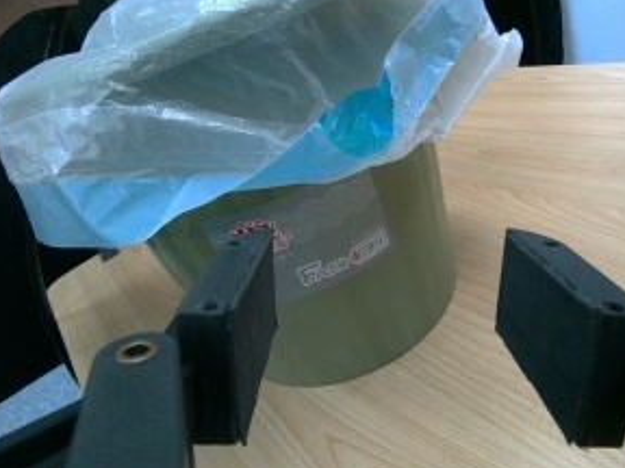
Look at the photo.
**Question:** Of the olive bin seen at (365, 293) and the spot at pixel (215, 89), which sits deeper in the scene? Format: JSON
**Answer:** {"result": "olive bin seen at (365, 293)"}

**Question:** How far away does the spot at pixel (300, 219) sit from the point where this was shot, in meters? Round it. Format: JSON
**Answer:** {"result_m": 0.21}

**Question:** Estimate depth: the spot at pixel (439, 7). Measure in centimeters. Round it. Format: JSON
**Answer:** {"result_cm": 18}

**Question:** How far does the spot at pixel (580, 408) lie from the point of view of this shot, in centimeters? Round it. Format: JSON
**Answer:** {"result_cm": 7}

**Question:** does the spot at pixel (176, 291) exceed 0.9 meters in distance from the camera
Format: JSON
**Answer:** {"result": false}

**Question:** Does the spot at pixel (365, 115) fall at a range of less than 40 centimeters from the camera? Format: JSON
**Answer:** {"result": true}

